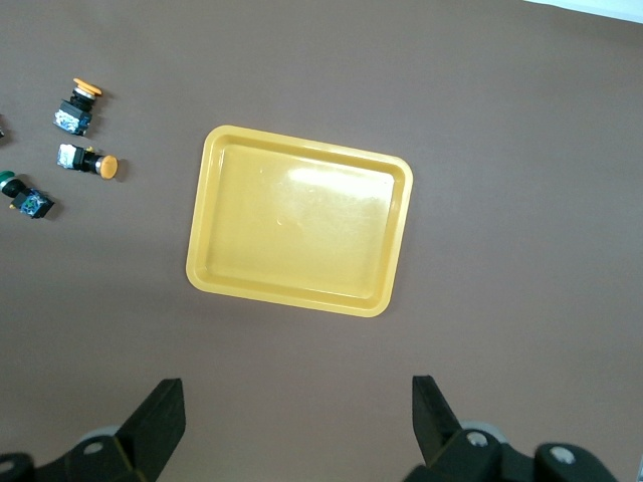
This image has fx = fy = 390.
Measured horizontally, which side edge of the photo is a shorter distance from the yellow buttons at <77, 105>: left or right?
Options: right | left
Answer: left
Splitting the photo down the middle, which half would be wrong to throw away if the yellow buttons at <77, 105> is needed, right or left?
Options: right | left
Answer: left
